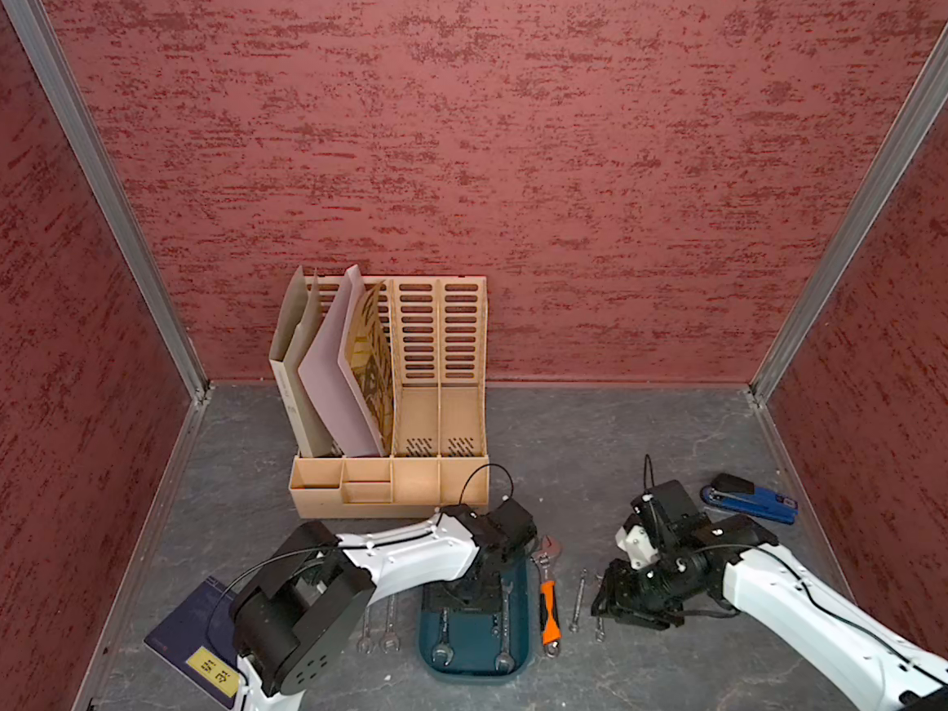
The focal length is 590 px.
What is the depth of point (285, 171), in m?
0.917
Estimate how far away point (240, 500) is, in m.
1.056
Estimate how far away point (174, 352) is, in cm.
117.5
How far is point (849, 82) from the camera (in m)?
0.824
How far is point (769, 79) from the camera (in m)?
0.817
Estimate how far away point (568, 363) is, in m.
1.227
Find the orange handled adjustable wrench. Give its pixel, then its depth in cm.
(552, 629), 89.5 cm
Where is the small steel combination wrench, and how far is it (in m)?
(573, 627), 0.906 m
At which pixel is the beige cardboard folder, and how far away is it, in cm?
(288, 349), 85.2 cm
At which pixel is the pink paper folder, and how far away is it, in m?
(322, 371), 0.909 m
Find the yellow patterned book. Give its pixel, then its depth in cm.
(367, 305), 98.7 cm
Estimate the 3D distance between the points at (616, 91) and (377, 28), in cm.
33.4
